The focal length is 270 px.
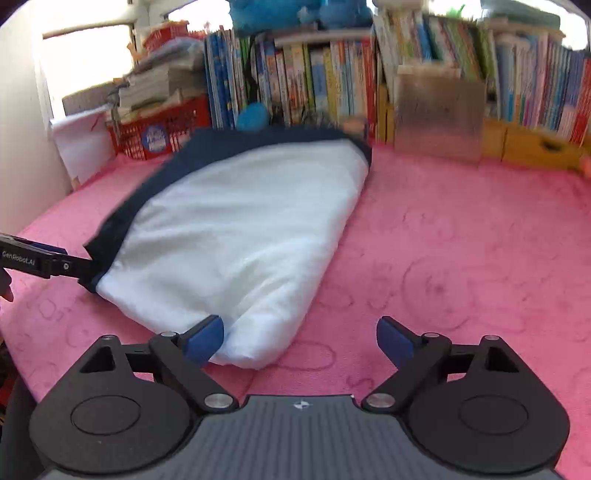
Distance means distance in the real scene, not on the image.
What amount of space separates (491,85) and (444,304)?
1.667 ft

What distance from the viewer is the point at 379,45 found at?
40.1 cm

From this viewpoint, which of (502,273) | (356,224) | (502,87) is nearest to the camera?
(502,273)

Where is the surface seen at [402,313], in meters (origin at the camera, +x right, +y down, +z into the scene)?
(0.068, 0.040, 0.176)

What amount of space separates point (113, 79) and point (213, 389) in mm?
954

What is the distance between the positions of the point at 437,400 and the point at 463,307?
14.5cm

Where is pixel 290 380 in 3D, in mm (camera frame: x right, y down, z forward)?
(-5, 71, 145)

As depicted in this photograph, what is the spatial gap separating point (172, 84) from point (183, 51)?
0.299ft

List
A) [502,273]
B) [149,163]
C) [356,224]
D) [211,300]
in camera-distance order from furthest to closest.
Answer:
[149,163]
[356,224]
[502,273]
[211,300]

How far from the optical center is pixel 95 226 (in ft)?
1.127

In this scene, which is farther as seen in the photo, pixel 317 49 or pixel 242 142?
pixel 317 49

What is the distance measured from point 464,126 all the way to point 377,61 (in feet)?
0.656

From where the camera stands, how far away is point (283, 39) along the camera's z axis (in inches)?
17.07

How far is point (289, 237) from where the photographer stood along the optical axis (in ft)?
0.617

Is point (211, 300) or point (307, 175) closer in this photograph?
point (211, 300)

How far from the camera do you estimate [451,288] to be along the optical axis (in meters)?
0.188

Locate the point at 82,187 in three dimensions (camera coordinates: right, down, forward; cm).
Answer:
(-59.4, -18.3, 57.0)

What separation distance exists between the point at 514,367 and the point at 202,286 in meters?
0.162

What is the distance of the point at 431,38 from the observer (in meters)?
0.377

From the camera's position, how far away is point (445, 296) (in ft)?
0.599

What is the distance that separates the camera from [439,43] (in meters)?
0.378

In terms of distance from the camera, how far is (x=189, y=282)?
0.169 m

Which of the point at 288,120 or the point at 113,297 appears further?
the point at 288,120
